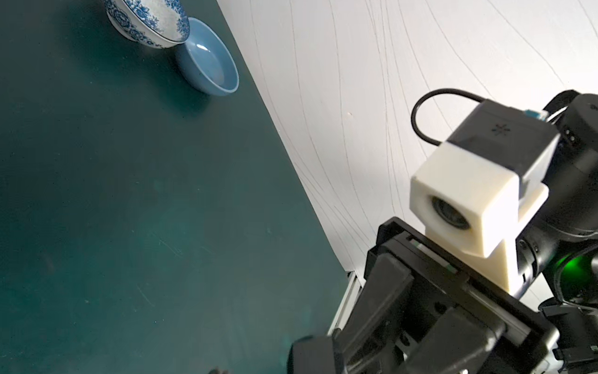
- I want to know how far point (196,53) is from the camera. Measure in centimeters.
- The depth is 54.6 centimeters.
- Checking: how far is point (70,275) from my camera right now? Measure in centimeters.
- 27.3 centimeters or so.
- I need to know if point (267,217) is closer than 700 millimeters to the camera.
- Yes.
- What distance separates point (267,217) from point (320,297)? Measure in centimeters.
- They're about 18.6 centimeters apart.
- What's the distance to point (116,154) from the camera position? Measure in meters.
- About 0.356 meters from the camera.
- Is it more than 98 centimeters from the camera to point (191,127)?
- No.
